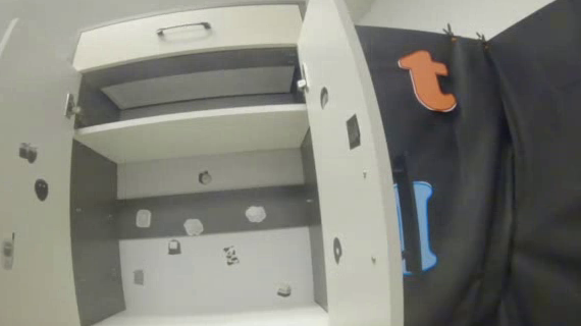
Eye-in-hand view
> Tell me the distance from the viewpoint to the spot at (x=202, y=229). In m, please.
Maybe 0.706 meters.
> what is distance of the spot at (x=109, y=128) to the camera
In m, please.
About 0.516 meters from the camera.
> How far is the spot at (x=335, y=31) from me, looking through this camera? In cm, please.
Roughly 36.2 centimeters from the viewpoint.
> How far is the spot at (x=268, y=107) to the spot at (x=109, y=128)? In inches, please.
Close to 11.2 inches.
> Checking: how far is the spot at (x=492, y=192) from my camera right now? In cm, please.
Looks like 81.6 centimeters.
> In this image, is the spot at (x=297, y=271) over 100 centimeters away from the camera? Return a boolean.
false
